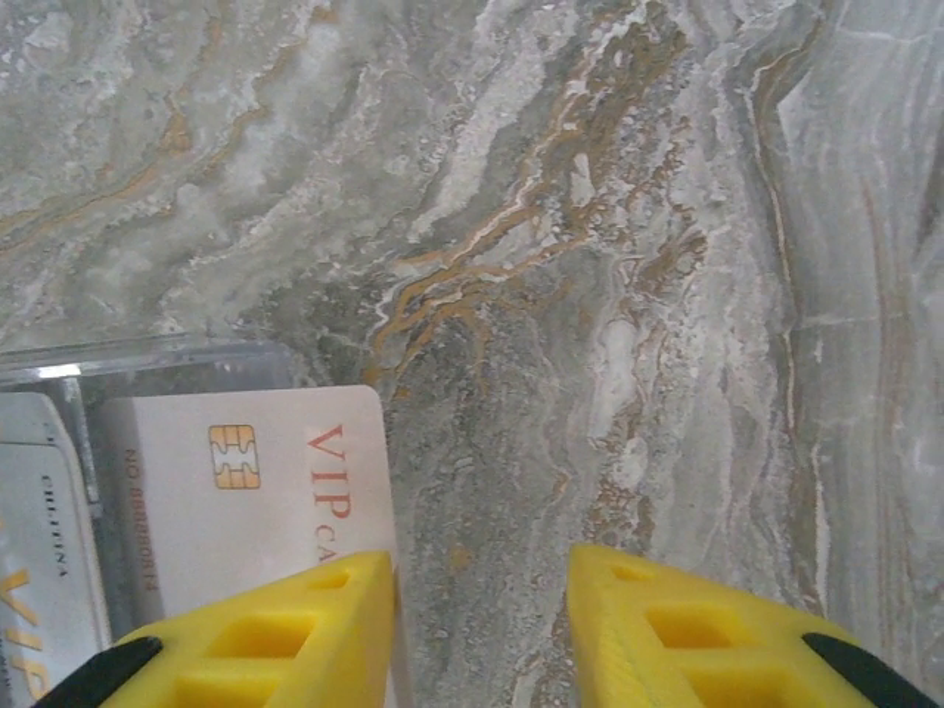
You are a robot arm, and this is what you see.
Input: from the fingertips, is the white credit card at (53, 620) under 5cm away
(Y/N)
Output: N
